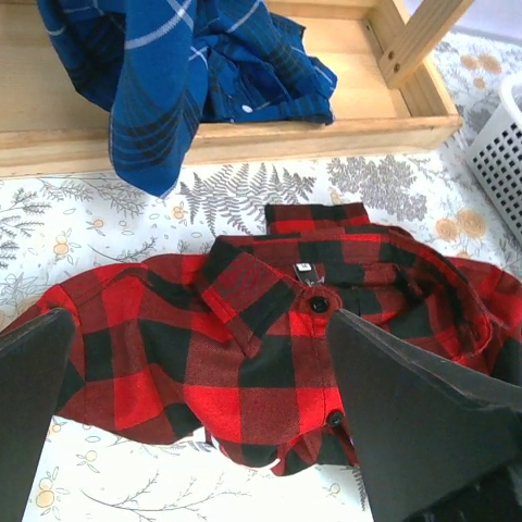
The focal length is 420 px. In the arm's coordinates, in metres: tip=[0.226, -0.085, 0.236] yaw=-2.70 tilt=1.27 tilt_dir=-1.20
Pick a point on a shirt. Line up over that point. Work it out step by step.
Shirt: pixel (210, 339)
Going straight down, the gripper lands at: (151, 376)
Offset right in the image ≈ 0.036 m
Offset up in the image ≈ 0.023 m
Image right, in the arm's axes = (cos(yaw), sin(yaw)) = (cos(-2.70), sin(-2.70)) = (-0.904, -0.427)
Image up, in the arm's axes = (-sin(yaw), cos(yaw)) = (0.427, -0.904)
Move = offset right * image right + offset up * image up = 0.036 * (-0.904, -0.427) + 0.023 * (0.427, -0.904) = (-0.023, -0.036) m
New position = tip + move = (0.226, -0.085) + (-0.023, -0.036) = (0.203, -0.121) m
Length of the move = sqrt((-0.023)^2 + (-0.036)^2) = 0.043 m
Lined up to begin with (within 0.02 m)? 0.043 >= 0.02, so no
